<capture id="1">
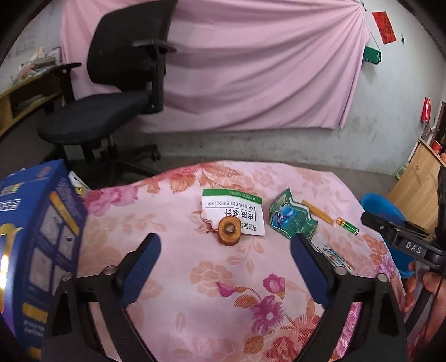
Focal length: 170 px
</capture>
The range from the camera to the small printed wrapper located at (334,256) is 16.1 centimeters.
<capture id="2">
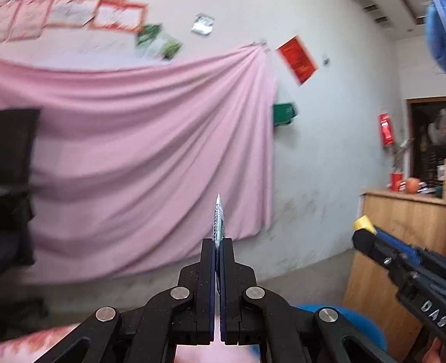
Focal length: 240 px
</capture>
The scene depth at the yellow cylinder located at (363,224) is 16.5 centimeters.
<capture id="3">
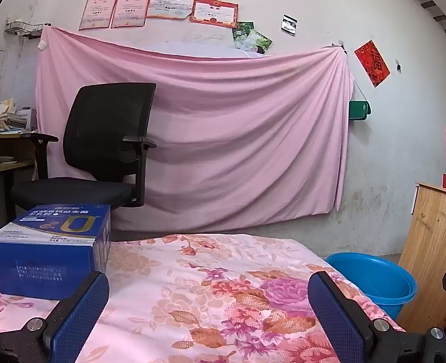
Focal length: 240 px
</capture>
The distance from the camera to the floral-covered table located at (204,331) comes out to 20.1 centimeters.
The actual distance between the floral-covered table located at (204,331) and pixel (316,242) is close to 153.2 centimeters.
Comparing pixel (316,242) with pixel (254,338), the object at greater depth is pixel (316,242).
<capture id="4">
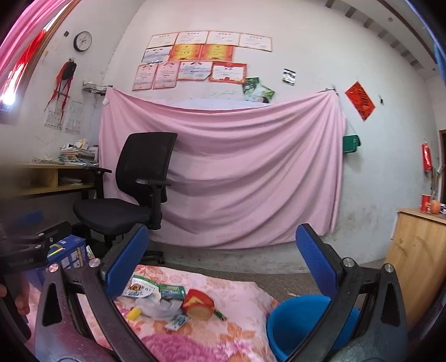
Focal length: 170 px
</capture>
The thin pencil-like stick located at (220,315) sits 26.0 centimeters from the camera.
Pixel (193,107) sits 113.8 centimeters from the camera.
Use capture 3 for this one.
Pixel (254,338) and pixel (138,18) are 153.3 centimeters apart.
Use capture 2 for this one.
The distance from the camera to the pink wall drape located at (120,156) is 95.8 centimeters.
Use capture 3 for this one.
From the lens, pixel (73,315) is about 6.2 centimeters away.
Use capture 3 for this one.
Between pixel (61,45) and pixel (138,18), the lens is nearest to pixel (61,45).
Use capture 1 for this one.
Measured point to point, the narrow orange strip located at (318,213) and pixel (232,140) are 94.6 centimeters apart.
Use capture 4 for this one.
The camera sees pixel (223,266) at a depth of 117.7 centimeters.
